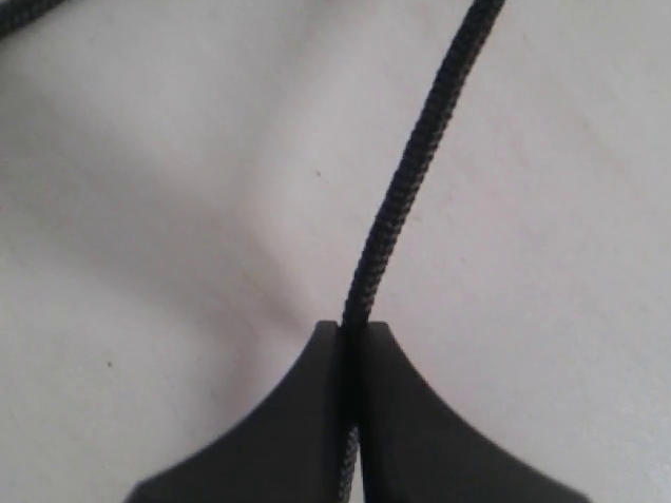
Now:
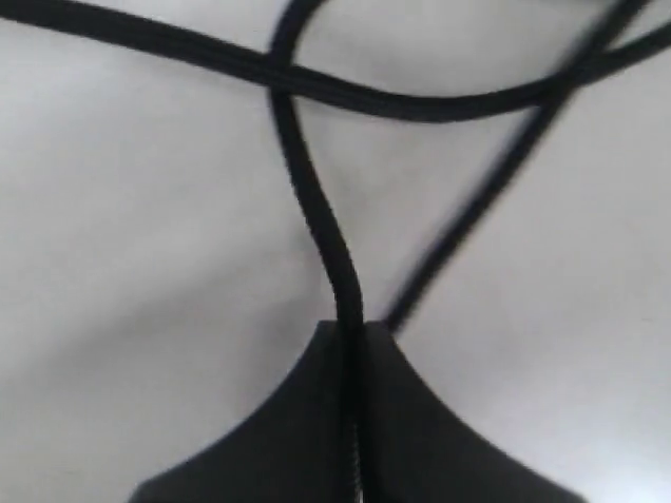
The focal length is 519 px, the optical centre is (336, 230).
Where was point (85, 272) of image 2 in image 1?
[91, 127]
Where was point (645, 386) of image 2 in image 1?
out of view
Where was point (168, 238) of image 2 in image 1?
[167, 77]
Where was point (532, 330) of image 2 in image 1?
[636, 140]
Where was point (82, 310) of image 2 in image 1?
[94, 171]
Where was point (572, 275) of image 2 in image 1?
[667, 56]
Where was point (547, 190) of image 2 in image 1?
out of view
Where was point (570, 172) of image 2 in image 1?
out of view
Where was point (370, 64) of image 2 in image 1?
out of view
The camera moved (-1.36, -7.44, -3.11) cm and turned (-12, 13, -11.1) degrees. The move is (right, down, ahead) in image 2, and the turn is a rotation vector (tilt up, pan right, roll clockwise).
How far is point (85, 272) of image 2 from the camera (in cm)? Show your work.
In image 1: (91, 127)
Lens distortion: small
Corrected for the turn = (91, 127) rotated by (12, -13, 11.1) degrees = (-59, -90)
Shift in y = -90 - 272 = -362 px
Pixels from centre = -90 - 230 = -320 px
Depth = (focal length * move down - pixels from centre * move ahead) / shift = (519 * (-7.44) - (-320) * (-3.11)) / (-362) = (-3861.36 - 995.2) / (-362) = -4856.56 / (-362) = 13.4 cm
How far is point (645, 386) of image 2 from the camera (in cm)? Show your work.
In image 1: out of view, so can't triangulate
Depth: about 20.0 cm
